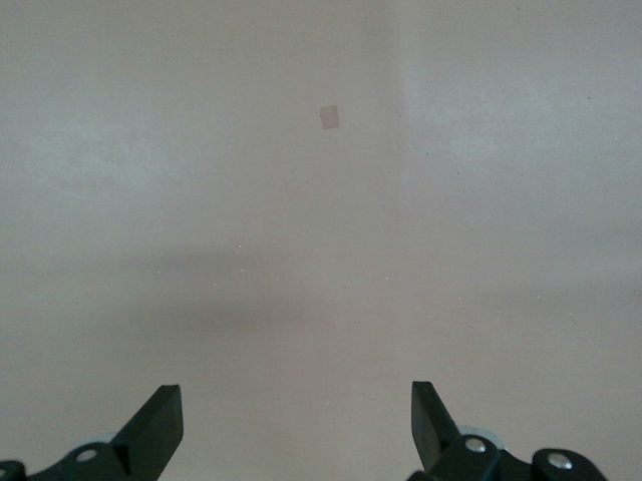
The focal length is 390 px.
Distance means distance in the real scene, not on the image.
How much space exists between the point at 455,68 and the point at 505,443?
0.558 m

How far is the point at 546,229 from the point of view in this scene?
544 mm

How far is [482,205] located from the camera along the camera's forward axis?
1.784ft

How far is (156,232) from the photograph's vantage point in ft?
1.880

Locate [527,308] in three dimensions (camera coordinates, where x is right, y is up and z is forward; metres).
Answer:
(0.295, -0.092, 0.561)

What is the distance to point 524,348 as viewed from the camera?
0.570 meters

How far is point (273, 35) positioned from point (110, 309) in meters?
0.468

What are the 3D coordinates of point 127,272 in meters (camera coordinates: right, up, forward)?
(-0.296, -0.041, 0.584)

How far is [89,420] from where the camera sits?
0.623 m

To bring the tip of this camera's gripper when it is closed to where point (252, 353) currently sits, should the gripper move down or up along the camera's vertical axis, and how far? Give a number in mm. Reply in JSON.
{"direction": "down", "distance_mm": 103}

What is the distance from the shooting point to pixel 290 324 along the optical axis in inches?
22.95

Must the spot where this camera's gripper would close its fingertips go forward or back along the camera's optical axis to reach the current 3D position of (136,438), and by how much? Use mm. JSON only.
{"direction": "back", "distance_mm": 50}

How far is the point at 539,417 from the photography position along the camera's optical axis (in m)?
0.584

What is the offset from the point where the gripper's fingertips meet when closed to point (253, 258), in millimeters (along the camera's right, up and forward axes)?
(-93, 43, 407)

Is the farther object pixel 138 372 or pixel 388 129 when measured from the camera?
pixel 138 372

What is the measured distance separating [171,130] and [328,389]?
1.468ft

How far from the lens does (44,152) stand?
56.4 centimetres

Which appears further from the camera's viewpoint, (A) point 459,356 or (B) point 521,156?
(A) point 459,356

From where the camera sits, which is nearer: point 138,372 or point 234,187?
point 234,187

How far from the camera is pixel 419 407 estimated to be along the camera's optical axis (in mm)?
138

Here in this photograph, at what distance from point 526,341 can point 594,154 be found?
27.8 centimetres

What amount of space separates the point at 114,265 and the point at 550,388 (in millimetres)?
680

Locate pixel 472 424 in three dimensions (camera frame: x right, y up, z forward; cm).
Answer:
(22.8, -27.5, 59.1)

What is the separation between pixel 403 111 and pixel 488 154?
13.1 centimetres

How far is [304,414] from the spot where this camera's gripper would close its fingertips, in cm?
48.4
